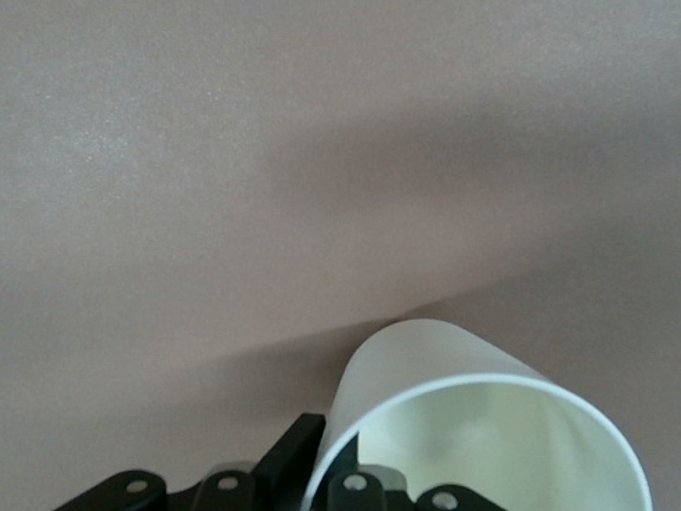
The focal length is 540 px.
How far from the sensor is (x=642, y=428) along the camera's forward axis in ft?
0.710

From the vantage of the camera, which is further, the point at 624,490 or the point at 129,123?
the point at 129,123

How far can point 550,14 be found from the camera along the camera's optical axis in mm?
185

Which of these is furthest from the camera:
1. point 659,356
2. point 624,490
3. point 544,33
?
point 659,356

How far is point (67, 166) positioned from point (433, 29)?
0.137m

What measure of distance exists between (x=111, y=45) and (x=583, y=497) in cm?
20.6

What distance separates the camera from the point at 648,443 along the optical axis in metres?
0.218

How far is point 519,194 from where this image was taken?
0.196m

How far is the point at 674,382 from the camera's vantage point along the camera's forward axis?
0.213 meters

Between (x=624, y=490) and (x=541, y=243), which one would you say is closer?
(x=624, y=490)

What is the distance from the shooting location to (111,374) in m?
0.206

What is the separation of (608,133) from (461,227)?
0.063 meters

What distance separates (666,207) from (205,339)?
0.596 feet

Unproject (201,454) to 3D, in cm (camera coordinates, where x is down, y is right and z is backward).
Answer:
(7.9, -5.5, -21.3)

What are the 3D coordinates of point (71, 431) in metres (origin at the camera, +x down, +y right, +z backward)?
(0.069, -0.105, -0.210)

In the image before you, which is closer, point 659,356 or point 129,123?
point 129,123

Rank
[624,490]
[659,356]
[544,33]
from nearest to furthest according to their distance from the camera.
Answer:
1. [624,490]
2. [544,33]
3. [659,356]

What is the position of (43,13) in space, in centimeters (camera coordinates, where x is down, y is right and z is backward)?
(-8.1, -9.9, -18.1)

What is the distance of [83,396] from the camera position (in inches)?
8.17

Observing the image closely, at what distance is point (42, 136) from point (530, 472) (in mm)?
203

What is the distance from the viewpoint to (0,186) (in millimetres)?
191

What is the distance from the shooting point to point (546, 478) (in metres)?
0.169

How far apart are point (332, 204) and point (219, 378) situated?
3.16 inches
